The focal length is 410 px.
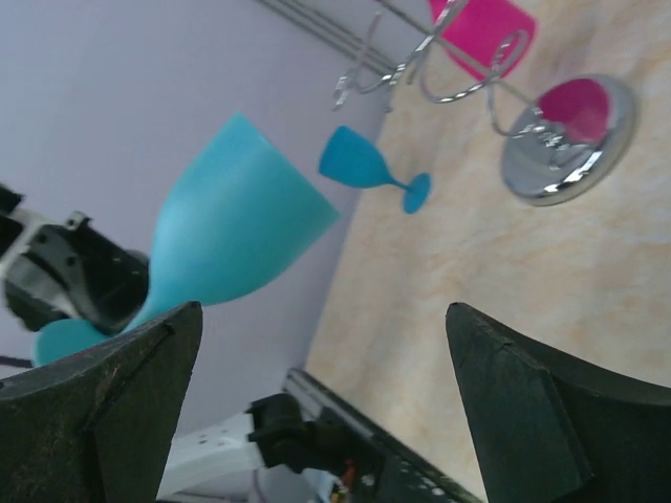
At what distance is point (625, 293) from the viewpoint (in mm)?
335

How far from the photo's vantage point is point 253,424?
538mm

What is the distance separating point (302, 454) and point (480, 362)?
48.8 centimetres

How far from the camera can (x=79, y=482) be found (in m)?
0.077

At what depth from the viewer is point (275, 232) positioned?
208mm

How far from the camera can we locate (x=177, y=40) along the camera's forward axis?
0.798 metres

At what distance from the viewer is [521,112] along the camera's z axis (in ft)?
1.713

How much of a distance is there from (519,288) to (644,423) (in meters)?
0.404

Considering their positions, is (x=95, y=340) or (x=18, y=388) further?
(x=95, y=340)

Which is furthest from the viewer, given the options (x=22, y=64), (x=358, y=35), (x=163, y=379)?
(x=358, y=35)

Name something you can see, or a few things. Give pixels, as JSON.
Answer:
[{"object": "blue glass", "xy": [233, 226]}]

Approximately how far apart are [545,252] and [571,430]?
15.20 inches

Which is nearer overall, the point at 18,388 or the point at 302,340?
the point at 18,388

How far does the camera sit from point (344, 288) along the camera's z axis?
0.797m

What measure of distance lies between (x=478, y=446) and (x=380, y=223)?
0.651m

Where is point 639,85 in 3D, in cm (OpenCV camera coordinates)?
(29.1, -16.2, 38.9)

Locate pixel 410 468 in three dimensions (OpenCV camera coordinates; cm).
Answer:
(8.8, 25.0, 47.6)

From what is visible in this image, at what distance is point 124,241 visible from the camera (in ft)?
2.489
